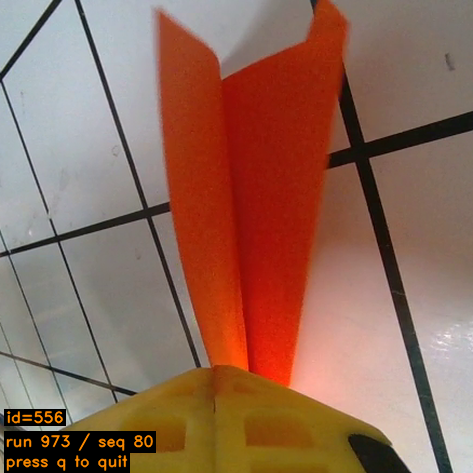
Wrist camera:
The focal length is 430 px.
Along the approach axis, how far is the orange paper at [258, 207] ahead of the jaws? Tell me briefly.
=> Looks like 5.5 cm.
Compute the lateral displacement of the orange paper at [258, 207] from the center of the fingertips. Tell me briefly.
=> For the orange paper at [258, 207]: 1.5 cm right.
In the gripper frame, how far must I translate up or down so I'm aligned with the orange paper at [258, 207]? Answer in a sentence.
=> That's 2.0 cm up, gripper frame.
